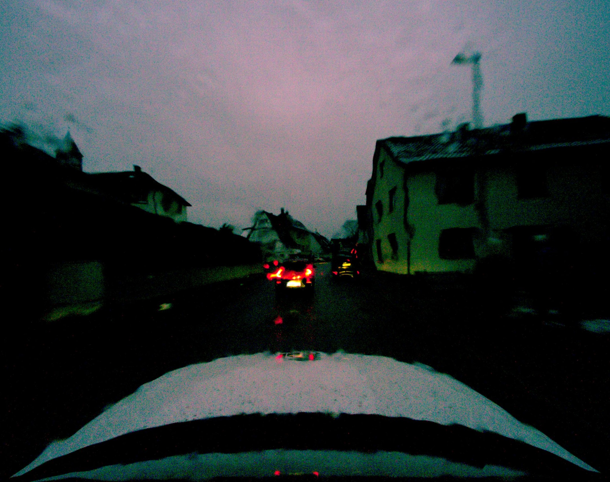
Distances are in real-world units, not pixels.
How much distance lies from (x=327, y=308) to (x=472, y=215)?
956 centimetres

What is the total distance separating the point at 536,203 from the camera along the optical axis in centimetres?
1246

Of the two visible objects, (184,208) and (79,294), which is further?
(184,208)

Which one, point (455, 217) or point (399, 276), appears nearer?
point (455, 217)

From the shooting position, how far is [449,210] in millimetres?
13046

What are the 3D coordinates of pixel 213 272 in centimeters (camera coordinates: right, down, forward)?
(-525, 179, 1480)

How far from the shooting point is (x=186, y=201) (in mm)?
37579

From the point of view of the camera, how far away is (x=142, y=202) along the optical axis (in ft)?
93.9

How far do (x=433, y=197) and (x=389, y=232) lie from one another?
355cm

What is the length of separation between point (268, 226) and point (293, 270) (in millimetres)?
42899

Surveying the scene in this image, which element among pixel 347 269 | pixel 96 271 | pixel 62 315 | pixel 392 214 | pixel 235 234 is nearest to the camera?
pixel 62 315

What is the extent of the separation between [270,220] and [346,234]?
56.8 feet

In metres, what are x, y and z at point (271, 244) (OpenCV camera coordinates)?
(-6.53, 0.77, 51.64)

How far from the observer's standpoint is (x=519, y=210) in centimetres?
1256

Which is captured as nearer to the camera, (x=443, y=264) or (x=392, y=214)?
(x=443, y=264)

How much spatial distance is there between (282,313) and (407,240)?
7.53m

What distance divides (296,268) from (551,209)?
474 inches

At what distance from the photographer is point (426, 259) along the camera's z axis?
13067 millimetres

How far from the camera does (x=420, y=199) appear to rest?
1330 cm

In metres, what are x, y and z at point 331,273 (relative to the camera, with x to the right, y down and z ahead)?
(1.70, 2.12, 16.99)

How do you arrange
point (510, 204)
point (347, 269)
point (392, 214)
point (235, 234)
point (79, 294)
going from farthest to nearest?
point (235, 234), point (347, 269), point (392, 214), point (510, 204), point (79, 294)

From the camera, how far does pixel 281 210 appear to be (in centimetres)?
6242

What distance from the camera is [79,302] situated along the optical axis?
21.4ft
